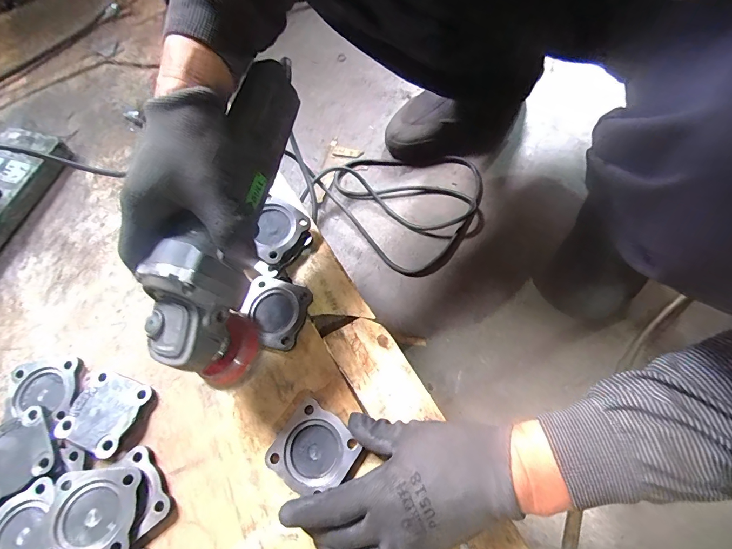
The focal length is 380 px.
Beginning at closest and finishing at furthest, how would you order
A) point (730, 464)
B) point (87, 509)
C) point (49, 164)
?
point (730, 464) → point (87, 509) → point (49, 164)

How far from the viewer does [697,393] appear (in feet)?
0.780

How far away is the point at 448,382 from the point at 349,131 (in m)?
0.431

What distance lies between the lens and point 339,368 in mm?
372

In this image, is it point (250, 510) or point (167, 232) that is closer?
point (167, 232)

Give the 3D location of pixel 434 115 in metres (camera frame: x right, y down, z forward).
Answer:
(0.102, -0.238, 0.571)

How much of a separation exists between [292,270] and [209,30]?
0.228 m

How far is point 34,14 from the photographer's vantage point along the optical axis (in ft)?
1.984

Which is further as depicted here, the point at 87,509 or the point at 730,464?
the point at 87,509

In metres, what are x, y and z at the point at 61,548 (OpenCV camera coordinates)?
(-0.245, 0.221, 0.307)

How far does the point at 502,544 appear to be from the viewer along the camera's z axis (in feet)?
0.980

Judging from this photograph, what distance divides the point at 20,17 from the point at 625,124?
0.851m

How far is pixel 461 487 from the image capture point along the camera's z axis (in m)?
0.260

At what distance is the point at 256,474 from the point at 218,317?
6.33 inches

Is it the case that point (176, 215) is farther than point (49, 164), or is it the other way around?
point (49, 164)

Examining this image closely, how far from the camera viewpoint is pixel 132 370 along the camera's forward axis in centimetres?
39.3

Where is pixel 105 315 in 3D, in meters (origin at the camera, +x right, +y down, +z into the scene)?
(-0.288, 0.045, 0.422)

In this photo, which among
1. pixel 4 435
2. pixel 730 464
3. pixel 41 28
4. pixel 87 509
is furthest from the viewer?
pixel 41 28

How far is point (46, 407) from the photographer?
376 mm

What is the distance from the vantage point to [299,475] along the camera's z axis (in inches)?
13.12

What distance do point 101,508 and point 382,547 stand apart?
24.7 cm

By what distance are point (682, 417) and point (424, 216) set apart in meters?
0.389

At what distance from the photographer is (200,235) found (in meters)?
0.282
